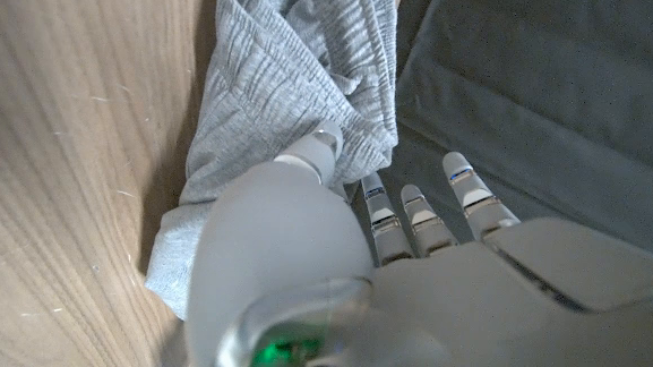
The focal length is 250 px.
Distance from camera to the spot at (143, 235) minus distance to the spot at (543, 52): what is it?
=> -5.0 inches
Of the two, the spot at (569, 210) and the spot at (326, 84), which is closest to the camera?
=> The spot at (326, 84)
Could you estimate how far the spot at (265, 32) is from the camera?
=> 5.7 inches
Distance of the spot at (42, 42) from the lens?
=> 5.0 inches
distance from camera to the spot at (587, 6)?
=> 12.7 inches
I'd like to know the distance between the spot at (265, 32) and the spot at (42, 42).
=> 4.2 inches
